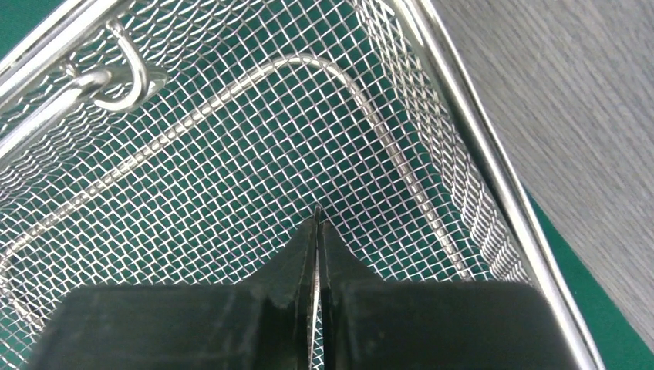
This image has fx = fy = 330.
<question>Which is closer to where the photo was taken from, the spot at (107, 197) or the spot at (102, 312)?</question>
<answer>spot at (102, 312)</answer>
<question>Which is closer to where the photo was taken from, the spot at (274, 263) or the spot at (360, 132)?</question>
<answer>spot at (274, 263)</answer>
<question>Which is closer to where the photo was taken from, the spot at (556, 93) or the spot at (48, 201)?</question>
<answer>spot at (556, 93)</answer>
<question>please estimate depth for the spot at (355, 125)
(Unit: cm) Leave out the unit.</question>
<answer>13.7</answer>
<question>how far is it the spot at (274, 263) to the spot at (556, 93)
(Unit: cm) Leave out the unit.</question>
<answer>12.9</answer>
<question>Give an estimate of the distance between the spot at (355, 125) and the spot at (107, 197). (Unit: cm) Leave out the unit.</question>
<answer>11.9</answer>
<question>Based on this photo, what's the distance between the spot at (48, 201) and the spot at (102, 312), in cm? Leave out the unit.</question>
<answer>16.3</answer>
